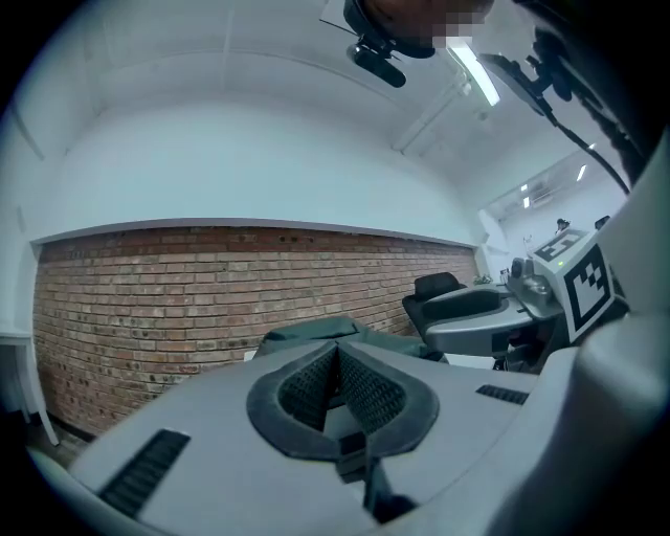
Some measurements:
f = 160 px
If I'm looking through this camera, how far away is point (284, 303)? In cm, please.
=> Around 84.6 centimetres.
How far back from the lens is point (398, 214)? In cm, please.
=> I'd say 135.7 centimetres.
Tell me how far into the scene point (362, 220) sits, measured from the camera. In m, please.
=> Close to 1.122 metres.
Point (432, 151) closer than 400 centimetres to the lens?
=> yes
